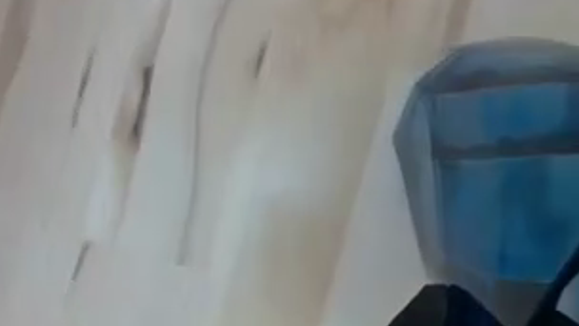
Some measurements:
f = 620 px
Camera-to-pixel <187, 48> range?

about 9.0 inches

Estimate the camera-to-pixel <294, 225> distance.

about 8.7 inches

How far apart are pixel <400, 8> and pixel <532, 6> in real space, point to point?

about 1.8 inches

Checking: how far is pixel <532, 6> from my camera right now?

about 8.3 inches

